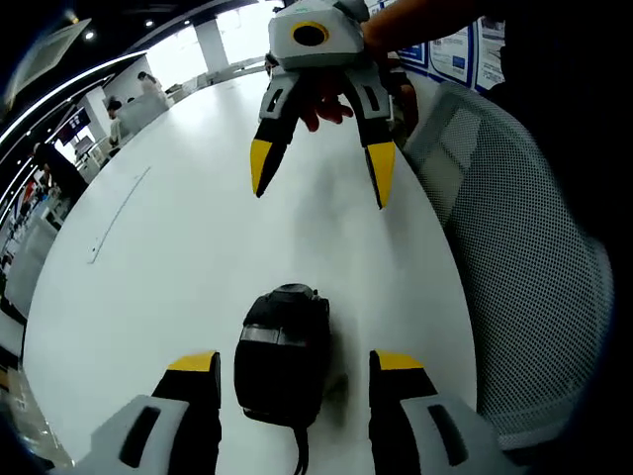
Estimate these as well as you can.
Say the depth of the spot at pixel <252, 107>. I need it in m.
about 0.534 m
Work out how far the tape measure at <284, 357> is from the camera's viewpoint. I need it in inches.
about 3.2 in
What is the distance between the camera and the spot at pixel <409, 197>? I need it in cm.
about 24.1 cm
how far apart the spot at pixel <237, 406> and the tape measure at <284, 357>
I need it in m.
about 0.116 m
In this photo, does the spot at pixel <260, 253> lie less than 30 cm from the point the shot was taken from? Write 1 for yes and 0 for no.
1
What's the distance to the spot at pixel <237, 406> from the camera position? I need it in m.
about 0.138 m
